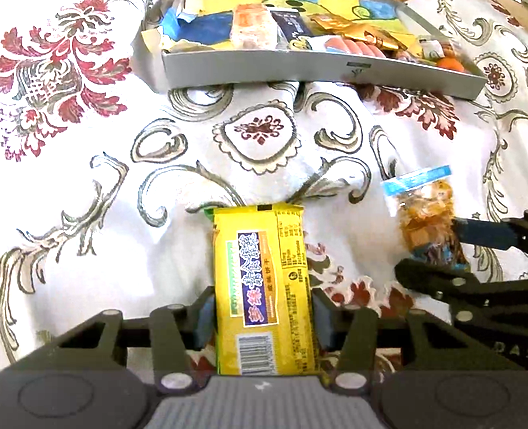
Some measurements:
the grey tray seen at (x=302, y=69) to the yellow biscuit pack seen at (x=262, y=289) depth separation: 9.3 centimeters
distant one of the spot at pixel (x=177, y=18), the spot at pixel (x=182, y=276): The spot at pixel (x=177, y=18)
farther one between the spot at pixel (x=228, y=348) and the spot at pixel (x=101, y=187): The spot at pixel (x=101, y=187)
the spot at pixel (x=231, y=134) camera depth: 20.7 centimeters
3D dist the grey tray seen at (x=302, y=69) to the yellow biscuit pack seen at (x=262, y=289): 19.2 centimeters
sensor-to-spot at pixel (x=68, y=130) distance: 17.7 centimeters
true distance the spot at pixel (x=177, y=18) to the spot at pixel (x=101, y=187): 21.9 centimeters
